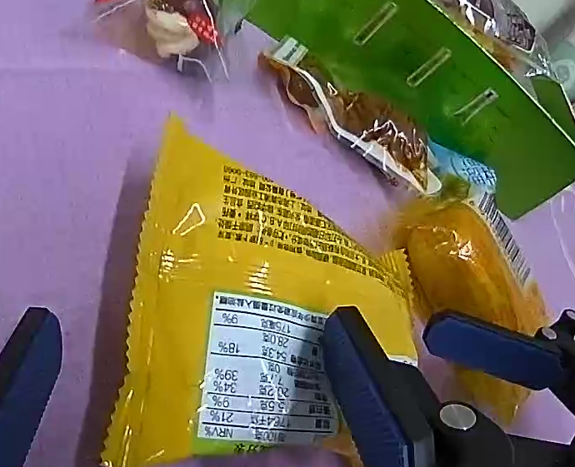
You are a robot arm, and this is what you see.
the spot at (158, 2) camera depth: 17.0cm
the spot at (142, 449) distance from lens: 10.4cm
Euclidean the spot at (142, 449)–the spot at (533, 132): 25.9cm
